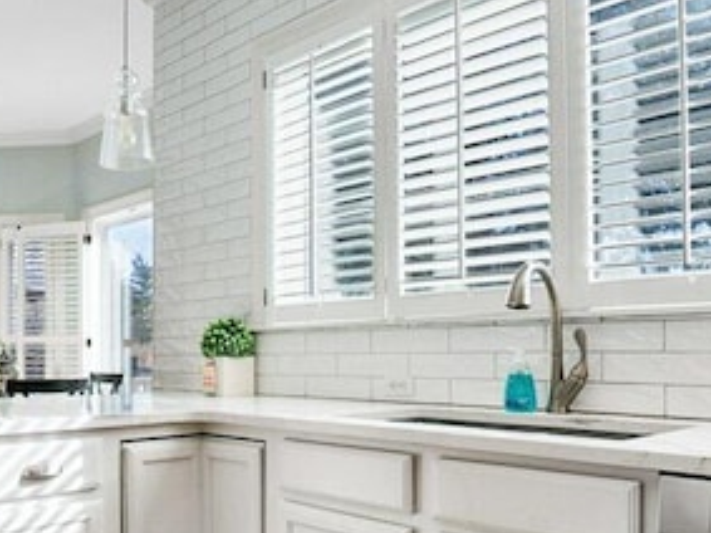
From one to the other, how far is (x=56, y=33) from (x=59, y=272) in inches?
103

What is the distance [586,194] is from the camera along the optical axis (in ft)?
6.95

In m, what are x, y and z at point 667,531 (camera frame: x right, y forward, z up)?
(0.49, 1.32, -0.43)

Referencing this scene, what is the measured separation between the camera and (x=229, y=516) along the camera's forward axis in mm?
2142

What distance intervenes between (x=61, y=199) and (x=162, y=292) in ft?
11.2

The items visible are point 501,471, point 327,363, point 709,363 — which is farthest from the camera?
point 327,363

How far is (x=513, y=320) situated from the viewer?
222 cm

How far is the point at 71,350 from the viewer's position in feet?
20.2

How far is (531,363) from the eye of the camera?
2.19 metres

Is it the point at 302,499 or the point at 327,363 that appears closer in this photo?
the point at 302,499

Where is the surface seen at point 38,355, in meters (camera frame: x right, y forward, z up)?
(-2.59, 6.26, -0.73)

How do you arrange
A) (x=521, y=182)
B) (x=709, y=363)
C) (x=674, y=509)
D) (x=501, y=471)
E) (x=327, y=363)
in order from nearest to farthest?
(x=674, y=509), (x=501, y=471), (x=709, y=363), (x=521, y=182), (x=327, y=363)

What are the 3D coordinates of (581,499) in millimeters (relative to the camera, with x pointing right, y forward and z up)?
(394, 1454, -416)

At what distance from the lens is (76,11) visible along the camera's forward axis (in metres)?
3.90

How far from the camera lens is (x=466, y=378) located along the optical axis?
234cm

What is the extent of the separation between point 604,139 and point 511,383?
2.08 feet

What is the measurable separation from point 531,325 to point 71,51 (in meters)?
3.34

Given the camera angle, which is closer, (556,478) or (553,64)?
(556,478)

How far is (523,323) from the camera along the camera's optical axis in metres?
2.22

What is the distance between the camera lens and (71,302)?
20.4 feet

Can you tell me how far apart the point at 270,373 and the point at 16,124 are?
13.6 ft

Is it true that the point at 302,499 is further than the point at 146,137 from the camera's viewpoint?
No

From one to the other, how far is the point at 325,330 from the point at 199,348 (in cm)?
74
